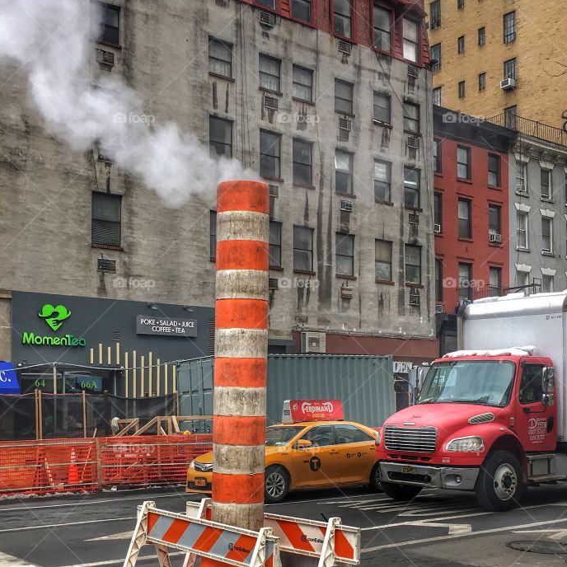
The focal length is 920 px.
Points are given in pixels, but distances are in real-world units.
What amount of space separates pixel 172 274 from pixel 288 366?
25.9 feet

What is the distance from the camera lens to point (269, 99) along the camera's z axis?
35041 mm

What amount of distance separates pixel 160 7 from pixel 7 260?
34.9 ft

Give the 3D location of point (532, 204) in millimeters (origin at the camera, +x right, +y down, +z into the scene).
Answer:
(12593, -3977, 46388)

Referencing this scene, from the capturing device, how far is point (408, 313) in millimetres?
39658

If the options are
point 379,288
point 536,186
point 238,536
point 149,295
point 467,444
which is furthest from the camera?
point 536,186

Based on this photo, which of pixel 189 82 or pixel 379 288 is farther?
pixel 379 288

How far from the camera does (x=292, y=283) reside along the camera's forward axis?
35255mm

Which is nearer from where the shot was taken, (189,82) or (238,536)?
(238,536)

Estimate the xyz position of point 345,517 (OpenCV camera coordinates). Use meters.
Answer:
(1.00, 3.77, 14.89)

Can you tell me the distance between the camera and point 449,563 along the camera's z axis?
10990mm

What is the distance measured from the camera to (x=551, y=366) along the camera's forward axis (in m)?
16.7

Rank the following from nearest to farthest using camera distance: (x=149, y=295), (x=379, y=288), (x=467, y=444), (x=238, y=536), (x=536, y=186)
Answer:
(x=238, y=536)
(x=467, y=444)
(x=149, y=295)
(x=379, y=288)
(x=536, y=186)

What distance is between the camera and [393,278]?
128 feet

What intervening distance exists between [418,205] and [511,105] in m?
14.7

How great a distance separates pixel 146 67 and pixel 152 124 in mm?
2083

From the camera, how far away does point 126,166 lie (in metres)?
30.7

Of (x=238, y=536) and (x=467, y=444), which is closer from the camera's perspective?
(x=238, y=536)

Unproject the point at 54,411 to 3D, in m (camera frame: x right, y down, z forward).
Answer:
(-5.52, 3.09, 22.24)

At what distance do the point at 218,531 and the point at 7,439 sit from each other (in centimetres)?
1537

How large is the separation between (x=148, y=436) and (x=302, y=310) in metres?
14.4

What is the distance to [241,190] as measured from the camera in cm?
781

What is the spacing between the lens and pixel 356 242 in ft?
124
